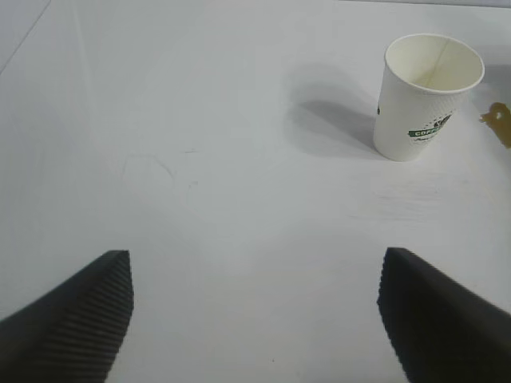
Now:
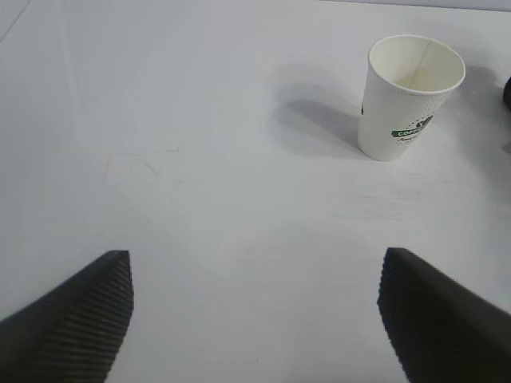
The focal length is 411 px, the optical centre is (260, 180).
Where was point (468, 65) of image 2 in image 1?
[487, 64]
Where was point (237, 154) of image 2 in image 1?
[252, 155]
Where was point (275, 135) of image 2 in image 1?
[290, 135]
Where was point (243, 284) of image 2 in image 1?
[258, 285]
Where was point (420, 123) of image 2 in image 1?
[437, 122]
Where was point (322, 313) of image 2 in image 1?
[338, 315]
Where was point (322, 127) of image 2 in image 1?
[338, 127]
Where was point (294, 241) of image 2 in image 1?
[309, 242]
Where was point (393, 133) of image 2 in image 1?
[409, 133]
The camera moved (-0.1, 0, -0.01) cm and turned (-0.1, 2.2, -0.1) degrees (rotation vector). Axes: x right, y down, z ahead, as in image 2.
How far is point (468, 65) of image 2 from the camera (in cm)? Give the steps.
Match in image 1: (487, 64)
Lens distortion: small
With the camera's turn undone = (487, 64) rotated by (0.1, -2.2, 0.1) degrees = (467, 66)
Shift in x = 467 - 468 = -1 px, too small to triangulate
Depth ≈ 57.0 cm
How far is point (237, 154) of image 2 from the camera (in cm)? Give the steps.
Match in image 1: (252, 155)
Lens distortion: small
With the camera's turn undone = (252, 155) rotated by (0.1, -2.2, 0.1) degrees = (236, 154)
Shift in x = 236 - 237 = -1 px, too small to triangulate
Depth ≈ 45.3 cm
